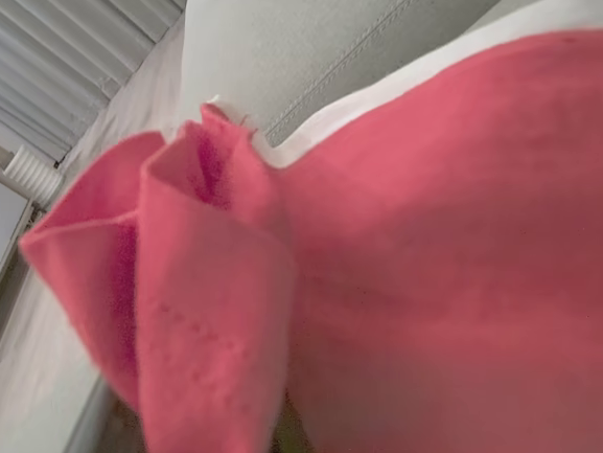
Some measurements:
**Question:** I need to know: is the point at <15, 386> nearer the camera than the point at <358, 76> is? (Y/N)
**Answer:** N

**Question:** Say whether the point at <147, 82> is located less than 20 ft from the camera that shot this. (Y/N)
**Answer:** Y

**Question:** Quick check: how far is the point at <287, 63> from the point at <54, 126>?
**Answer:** 13 ft

